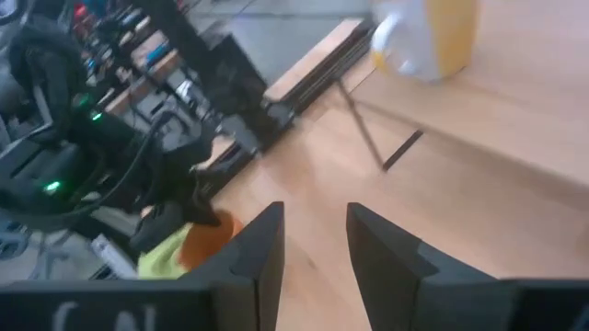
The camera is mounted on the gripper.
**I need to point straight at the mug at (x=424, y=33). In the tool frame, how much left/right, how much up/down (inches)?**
Shift 4.0 in right and 2.8 in up.

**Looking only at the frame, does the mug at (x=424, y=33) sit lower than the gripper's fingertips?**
No.

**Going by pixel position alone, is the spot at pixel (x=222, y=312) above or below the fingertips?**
The spot at pixel (x=222, y=312) appears below the fingertips in the frame.

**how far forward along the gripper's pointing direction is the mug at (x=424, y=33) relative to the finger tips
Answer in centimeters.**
Roughly 18.5 cm.

